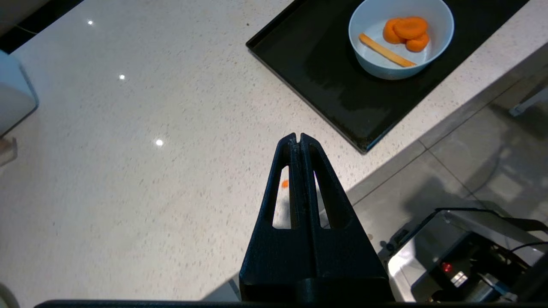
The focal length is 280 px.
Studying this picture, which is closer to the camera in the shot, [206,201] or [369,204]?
[206,201]

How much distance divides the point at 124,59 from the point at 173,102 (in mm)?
131

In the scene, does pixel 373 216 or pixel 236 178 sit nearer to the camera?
pixel 236 178

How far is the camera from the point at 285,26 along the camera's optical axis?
427 millimetres

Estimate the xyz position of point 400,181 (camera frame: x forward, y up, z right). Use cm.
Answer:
(106.9, -8.7, 51.0)

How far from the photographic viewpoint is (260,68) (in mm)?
416

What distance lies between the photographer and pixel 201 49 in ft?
1.458

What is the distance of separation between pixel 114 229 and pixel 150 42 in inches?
12.01

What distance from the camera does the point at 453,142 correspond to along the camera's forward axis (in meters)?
1.067

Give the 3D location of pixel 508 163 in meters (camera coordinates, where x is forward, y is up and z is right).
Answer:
(1.013, -0.016, 0.897)

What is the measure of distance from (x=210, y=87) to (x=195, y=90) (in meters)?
0.025

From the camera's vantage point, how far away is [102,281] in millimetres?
373

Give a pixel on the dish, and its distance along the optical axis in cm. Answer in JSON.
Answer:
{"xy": [401, 39], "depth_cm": 36.7}

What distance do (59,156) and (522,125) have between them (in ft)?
4.713

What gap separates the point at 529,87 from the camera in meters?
1.067

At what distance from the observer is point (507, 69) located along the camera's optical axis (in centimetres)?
34.9

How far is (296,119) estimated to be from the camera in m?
0.384

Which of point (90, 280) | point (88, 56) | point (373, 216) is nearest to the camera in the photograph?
point (90, 280)
